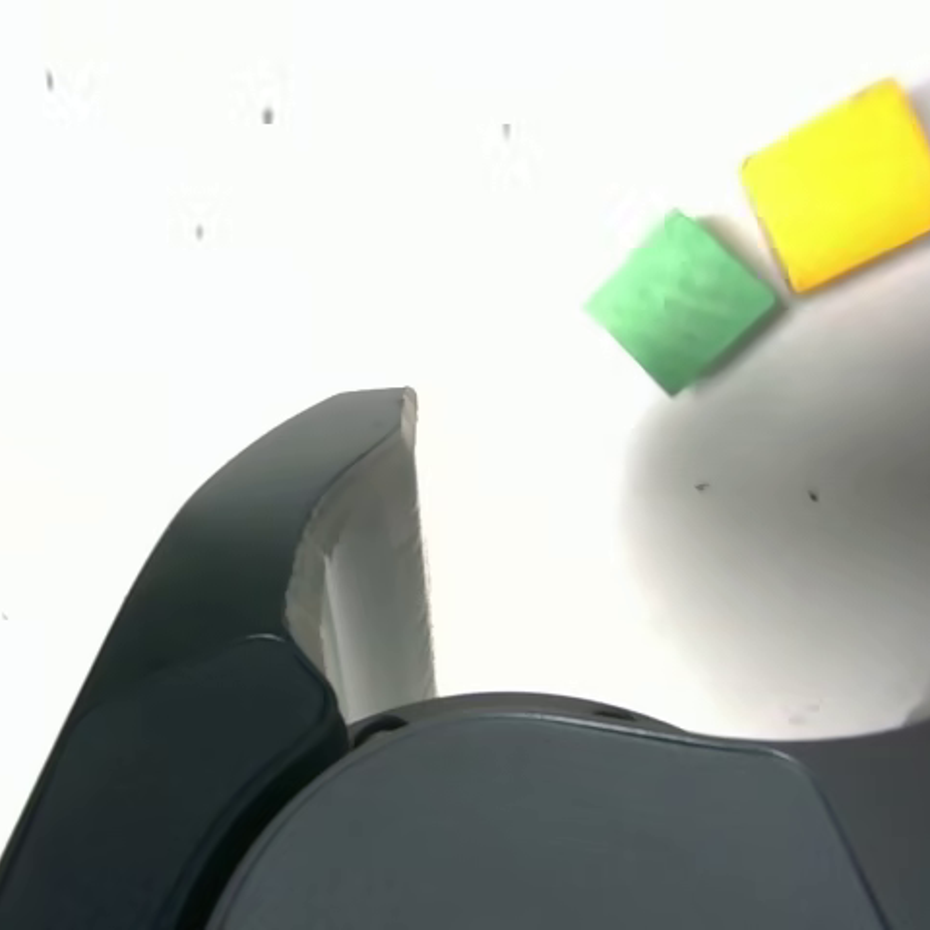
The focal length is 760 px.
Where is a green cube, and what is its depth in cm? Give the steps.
Position in the image: (681, 301)
Edge pixels: (630, 352), (727, 254)
Span in the image = sqrt((727 - 630)^2 + (352 - 254)^2) = 138 px
Physical span ≈ 3.8 cm
Depth = focal length * physical span / span in the image = 760 * 3.8 / 138 = 20.9 cm
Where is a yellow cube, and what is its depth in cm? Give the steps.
Position in the image: (849, 188)
Edge pixels: (814, 121), (881, 255)
Span in the image = sqrt((881 - 814)^2 + (255 - 121)^2) = 150 px
Physical span ≈ 4.0 cm
Depth = focal length * physical span / span in the image = 760 * 4.0 / 150 = 20.3 cm
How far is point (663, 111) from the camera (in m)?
0.246
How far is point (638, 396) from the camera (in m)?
0.268
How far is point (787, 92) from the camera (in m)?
0.231
